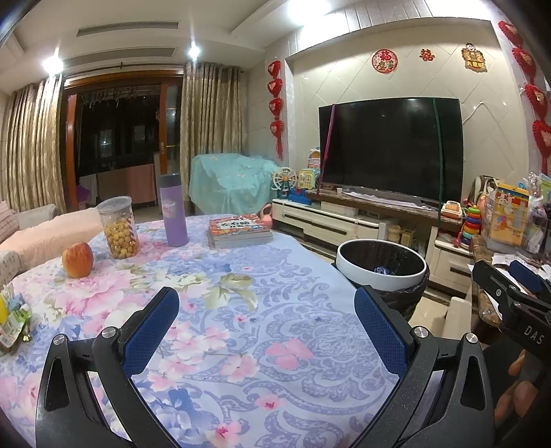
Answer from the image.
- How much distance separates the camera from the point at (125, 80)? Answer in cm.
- 180.3 cm.
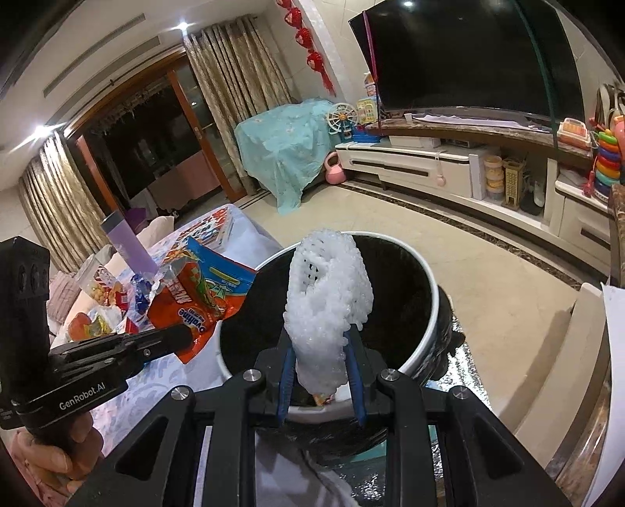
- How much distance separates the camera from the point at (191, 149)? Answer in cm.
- 287.7 cm.
